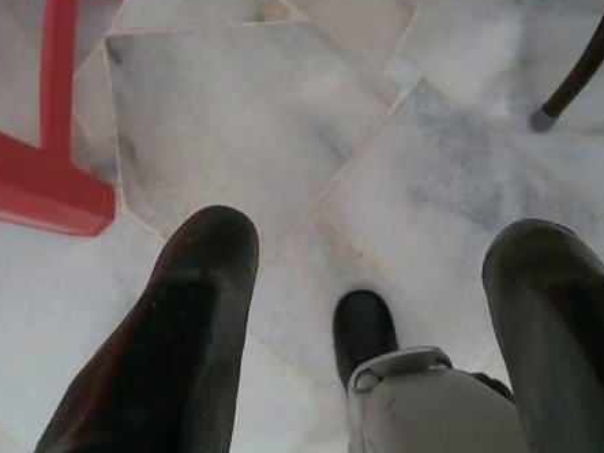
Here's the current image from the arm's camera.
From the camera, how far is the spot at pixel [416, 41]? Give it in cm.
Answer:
65.2
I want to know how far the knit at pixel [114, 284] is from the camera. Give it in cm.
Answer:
Not visible
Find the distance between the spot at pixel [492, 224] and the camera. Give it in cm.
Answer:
64.0
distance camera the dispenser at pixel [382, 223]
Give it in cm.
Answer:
Not in frame
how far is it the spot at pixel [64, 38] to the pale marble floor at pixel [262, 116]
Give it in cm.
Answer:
22.0
